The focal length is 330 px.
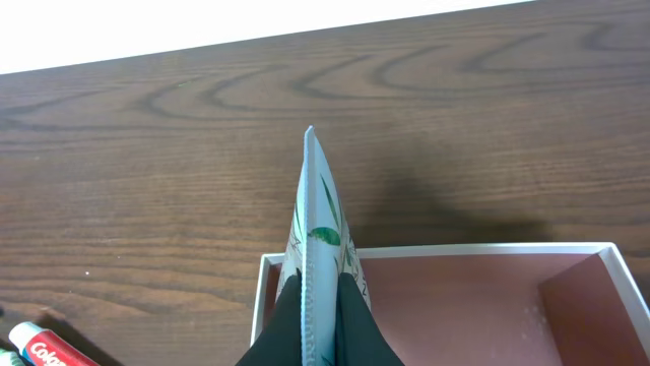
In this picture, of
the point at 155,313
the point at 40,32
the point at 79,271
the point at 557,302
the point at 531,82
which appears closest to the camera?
the point at 557,302

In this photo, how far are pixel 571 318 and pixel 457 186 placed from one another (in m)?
0.128

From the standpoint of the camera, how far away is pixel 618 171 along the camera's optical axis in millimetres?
284

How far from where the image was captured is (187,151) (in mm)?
361

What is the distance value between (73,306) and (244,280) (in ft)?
0.506

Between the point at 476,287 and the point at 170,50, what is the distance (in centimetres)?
47.4

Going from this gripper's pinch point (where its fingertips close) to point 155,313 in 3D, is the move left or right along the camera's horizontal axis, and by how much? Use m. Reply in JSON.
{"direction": "left", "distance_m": 0.139}

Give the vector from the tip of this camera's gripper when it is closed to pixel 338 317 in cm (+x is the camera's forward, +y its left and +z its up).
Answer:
(-1.9, -0.4, 0.4)

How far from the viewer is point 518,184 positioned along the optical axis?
0.291 metres

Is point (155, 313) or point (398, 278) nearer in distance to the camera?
point (398, 278)

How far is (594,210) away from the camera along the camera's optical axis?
0.884 ft

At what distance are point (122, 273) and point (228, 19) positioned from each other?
0.326m

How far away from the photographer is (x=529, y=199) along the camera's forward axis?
28.2cm

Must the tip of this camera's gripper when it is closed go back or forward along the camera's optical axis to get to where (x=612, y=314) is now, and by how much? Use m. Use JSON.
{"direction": "forward", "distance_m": 0.075}

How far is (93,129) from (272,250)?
0.946 feet

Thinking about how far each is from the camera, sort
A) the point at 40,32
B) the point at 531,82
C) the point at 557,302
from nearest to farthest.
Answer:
the point at 557,302
the point at 531,82
the point at 40,32

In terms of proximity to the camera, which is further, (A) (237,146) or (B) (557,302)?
(A) (237,146)

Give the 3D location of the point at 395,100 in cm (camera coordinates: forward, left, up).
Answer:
(36.0, -8.0, 8.9)

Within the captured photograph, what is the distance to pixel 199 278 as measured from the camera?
28.5cm

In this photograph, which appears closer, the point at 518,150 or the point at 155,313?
the point at 155,313

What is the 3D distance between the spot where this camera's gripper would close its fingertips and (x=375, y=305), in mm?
176

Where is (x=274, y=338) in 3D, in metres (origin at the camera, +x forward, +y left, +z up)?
(0.060, 0.009, -0.029)

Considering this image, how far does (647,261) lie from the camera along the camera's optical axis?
24.5 centimetres

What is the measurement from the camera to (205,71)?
42.7 centimetres

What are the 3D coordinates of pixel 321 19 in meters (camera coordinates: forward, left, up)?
(0.430, 0.001, 0.212)

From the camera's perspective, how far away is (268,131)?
14.20 inches

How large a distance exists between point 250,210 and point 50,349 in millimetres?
183
